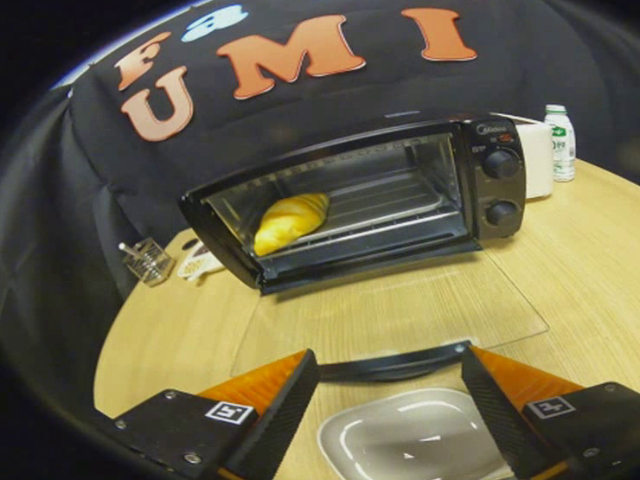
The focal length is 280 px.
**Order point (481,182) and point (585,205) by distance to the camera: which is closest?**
point (481,182)

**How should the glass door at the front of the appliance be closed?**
Lift it gently by its handle.

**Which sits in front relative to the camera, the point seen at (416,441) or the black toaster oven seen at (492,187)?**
point seen at (416,441)

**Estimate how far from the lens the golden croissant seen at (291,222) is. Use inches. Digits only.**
12

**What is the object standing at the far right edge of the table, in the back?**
A white bottle with green markings.

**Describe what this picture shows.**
A gripper is in front of an open toaster oven with a yellow bread-like item inside, on a wooden table with a dish in the foreground and letters on a dark cloth behind.

